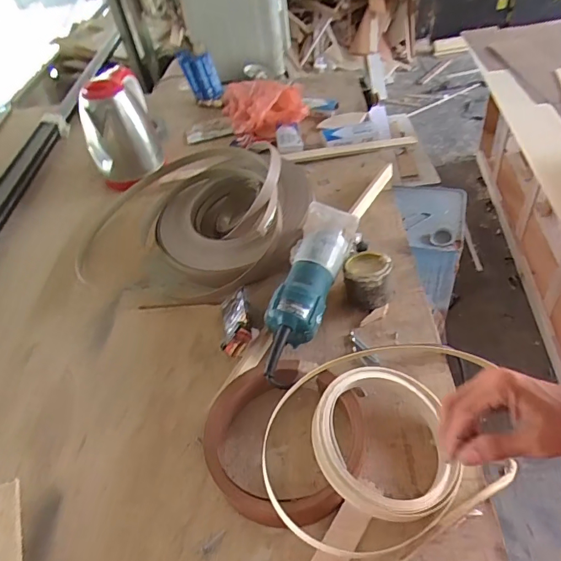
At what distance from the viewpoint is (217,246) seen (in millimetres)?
732

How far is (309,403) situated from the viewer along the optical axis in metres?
0.569

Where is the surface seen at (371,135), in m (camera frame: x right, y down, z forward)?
(0.206, -0.329, 0.985)

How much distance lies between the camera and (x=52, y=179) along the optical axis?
3.477ft

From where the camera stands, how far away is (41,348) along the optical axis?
661 mm

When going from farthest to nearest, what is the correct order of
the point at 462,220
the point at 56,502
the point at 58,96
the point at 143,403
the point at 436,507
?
the point at 58,96 > the point at 462,220 > the point at 143,403 > the point at 56,502 > the point at 436,507

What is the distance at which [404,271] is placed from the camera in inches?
28.05

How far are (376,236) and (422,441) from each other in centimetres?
37.0

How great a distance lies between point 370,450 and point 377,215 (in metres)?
0.459

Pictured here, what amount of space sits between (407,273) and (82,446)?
541 mm

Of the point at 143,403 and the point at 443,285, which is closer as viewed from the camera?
the point at 143,403

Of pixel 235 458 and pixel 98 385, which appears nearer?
pixel 235 458

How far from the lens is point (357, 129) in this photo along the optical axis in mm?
992

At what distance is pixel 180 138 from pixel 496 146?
158.2cm

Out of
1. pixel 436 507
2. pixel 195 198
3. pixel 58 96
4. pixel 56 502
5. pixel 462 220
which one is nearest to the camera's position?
pixel 436 507

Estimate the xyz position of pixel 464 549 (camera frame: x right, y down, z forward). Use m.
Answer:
(0.186, 0.272, 0.438)

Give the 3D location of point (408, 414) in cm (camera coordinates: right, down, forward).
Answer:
(16.1, 16.9, 54.7)

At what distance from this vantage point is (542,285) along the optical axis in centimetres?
157.5

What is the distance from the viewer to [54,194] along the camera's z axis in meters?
0.993

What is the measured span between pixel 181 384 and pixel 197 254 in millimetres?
218

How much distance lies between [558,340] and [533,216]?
1.610 feet

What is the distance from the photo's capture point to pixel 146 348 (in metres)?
0.666

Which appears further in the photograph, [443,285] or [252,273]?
[443,285]
